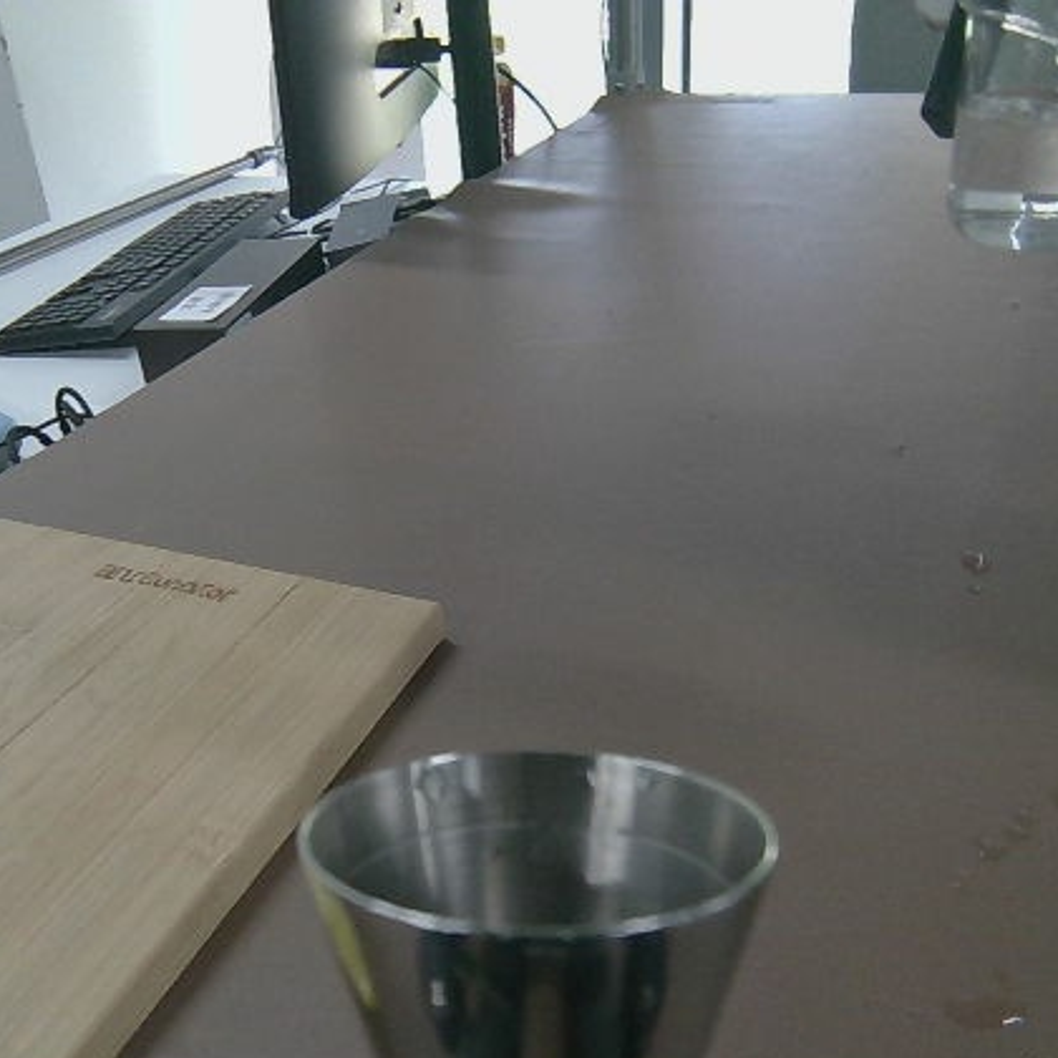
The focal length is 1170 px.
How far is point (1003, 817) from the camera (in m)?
0.360
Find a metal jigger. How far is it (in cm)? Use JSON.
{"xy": [500, 1008], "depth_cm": 11.1}
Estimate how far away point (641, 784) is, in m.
0.150
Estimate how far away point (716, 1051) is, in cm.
30.3
